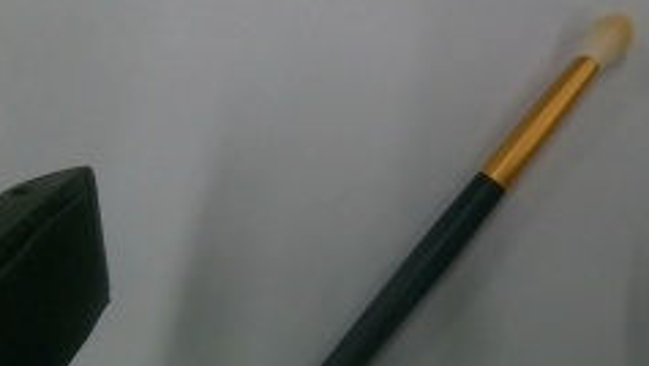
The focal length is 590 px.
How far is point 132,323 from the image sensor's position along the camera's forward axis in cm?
13.3

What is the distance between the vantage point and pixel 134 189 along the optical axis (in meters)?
0.137

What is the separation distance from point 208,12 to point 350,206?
58 mm

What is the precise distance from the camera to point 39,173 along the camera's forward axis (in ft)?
0.453

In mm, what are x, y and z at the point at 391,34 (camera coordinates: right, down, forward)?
(16, -36, 140)

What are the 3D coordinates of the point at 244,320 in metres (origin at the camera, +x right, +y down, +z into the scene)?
(-0.018, 0.030, 0.133)

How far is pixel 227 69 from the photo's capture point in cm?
14.0

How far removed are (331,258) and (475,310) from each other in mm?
34

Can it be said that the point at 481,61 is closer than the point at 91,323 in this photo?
No

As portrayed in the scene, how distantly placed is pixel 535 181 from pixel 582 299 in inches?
1.08

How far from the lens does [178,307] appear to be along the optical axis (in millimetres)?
133

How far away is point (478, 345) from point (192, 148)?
0.255ft

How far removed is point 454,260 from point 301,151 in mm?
42

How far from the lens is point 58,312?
78 mm

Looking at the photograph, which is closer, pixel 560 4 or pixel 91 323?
pixel 91 323

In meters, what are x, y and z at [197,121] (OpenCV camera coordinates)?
(-0.030, -0.015, 0.139)

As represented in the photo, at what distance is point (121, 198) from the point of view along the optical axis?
137 mm

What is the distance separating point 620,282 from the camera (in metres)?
0.131

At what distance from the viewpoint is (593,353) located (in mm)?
130

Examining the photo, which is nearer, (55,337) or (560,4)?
(55,337)

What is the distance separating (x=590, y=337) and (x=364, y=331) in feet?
0.164
